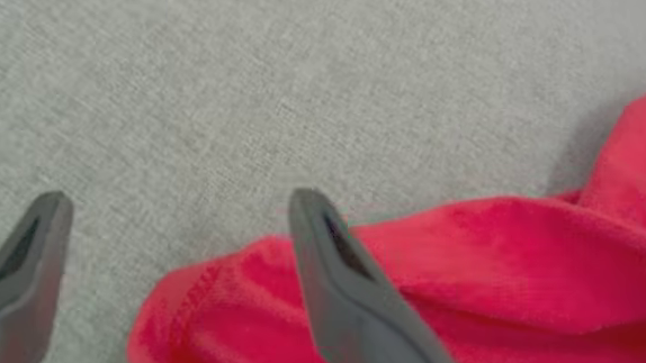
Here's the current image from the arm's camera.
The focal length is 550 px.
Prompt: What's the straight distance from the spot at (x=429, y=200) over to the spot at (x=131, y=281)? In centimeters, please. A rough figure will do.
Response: 9 centimeters

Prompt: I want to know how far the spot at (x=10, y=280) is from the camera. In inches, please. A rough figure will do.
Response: 3 inches

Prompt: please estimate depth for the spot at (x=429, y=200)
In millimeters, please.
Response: 181 millimeters

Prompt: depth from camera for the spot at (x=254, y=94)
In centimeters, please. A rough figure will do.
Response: 17 centimeters

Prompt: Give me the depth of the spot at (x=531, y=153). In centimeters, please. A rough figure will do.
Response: 21 centimeters

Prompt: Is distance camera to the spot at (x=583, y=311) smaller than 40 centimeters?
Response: yes

